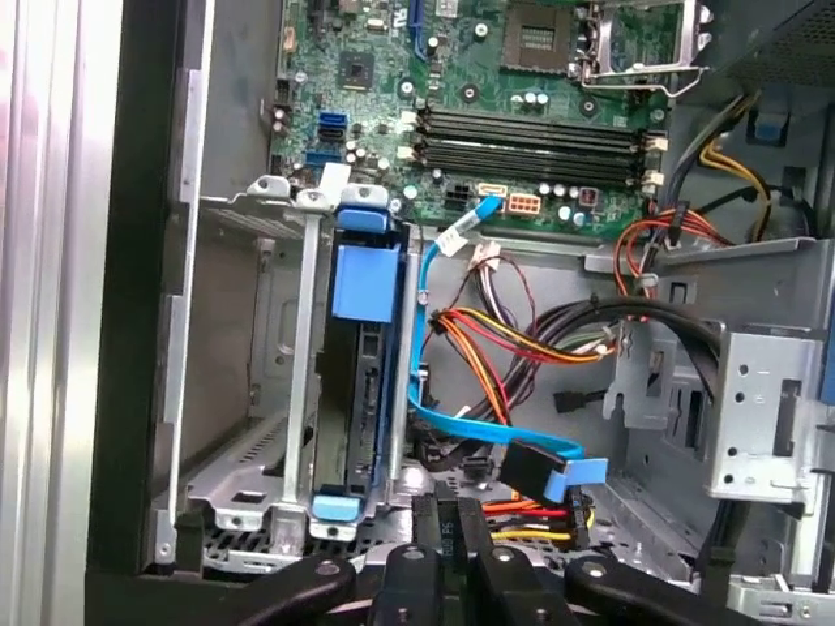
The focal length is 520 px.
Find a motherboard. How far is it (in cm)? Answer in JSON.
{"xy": [453, 103], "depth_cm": 32.4}
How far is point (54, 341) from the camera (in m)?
0.346
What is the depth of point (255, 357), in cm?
34.5
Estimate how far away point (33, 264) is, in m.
0.343
